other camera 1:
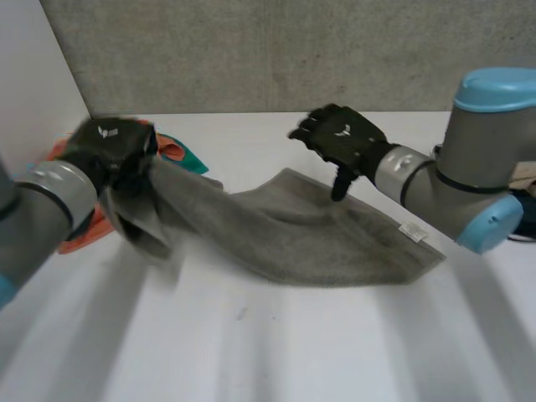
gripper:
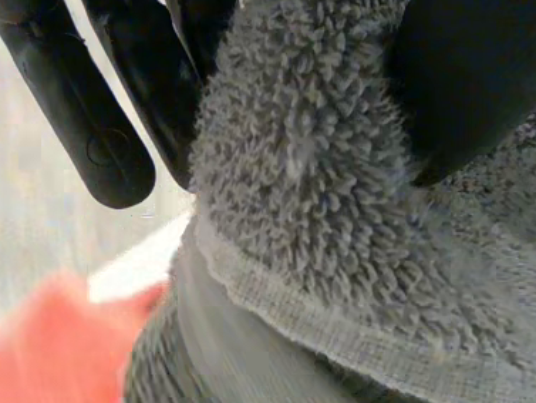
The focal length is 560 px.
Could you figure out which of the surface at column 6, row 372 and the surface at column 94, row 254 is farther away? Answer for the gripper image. the surface at column 94, row 254
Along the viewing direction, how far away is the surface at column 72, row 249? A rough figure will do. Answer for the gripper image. 66 centimetres
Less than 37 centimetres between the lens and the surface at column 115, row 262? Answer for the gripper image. no
